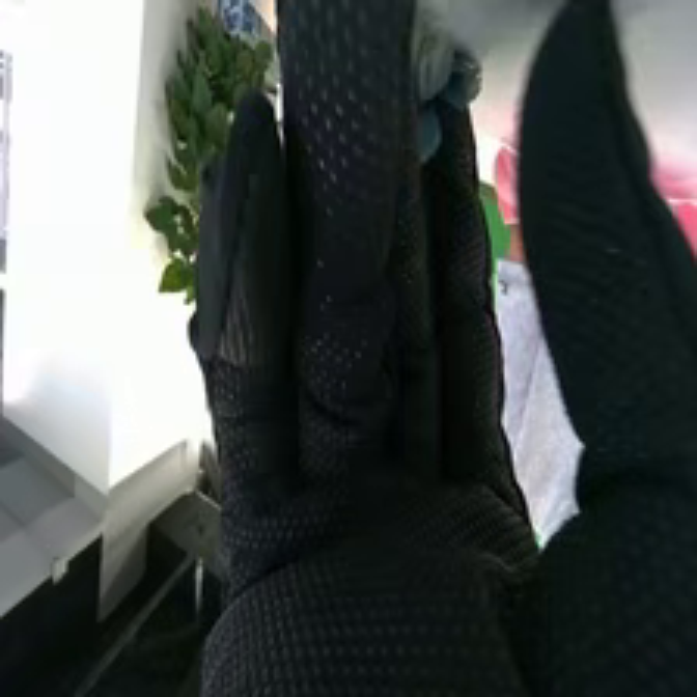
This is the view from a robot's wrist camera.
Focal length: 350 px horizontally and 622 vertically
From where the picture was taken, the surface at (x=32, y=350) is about 6.4 ft away.
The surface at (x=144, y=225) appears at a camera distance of 6.3 ft.
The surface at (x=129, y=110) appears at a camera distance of 5.8 ft.
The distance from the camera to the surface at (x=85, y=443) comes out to 6.5 ft.
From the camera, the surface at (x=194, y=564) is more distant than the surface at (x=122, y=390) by 1.8 ft.
